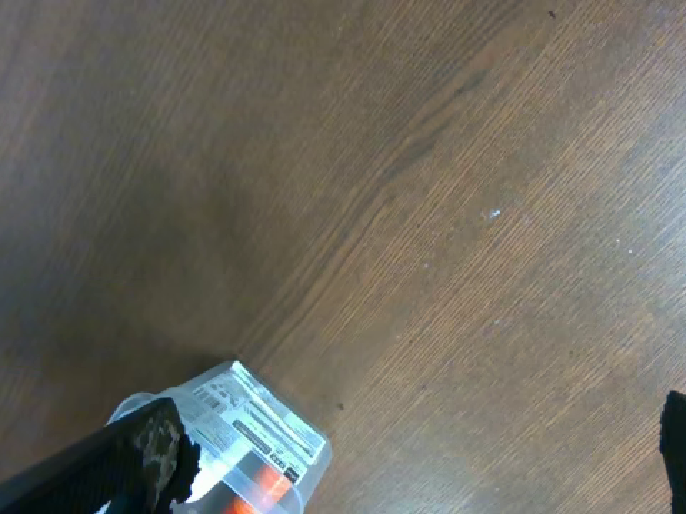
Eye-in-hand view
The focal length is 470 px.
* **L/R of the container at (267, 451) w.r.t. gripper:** Left
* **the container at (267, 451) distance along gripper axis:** 144 millimetres
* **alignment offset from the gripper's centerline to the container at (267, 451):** 88 millimetres to the left, 166 millimetres down
